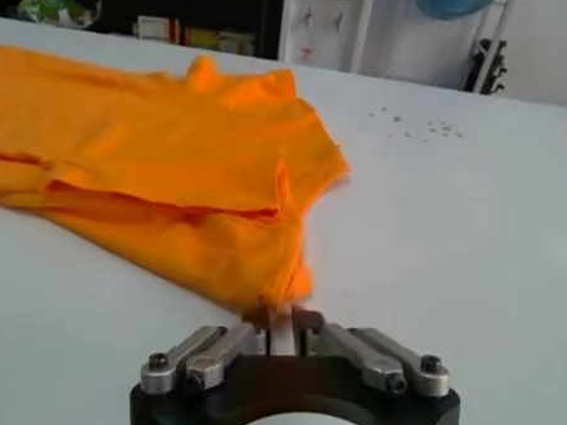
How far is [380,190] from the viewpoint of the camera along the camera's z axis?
0.37 m

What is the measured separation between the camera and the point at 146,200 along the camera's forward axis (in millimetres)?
290

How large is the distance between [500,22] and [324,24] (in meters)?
0.57

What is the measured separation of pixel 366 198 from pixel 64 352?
0.25 meters

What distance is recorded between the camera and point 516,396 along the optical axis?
0.22m

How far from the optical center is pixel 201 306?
243mm

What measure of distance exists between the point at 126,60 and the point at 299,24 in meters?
1.05

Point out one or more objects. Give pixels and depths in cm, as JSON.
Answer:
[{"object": "shirt", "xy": [143, 137], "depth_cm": 38.3}]

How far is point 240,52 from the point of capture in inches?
70.32

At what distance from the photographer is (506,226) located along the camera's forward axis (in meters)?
0.35

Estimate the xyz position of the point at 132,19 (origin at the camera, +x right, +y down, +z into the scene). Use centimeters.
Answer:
(-70.1, -89.1, 188.8)

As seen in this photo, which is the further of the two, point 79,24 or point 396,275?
point 79,24

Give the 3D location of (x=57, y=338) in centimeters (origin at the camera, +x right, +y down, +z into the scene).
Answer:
(-12.1, 6.8, 21.2)

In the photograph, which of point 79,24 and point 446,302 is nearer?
point 446,302

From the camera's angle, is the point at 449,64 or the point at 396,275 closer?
the point at 396,275

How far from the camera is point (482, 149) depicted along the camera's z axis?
46.1cm

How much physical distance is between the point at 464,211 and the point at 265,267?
0.19m

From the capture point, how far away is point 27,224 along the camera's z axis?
281 mm
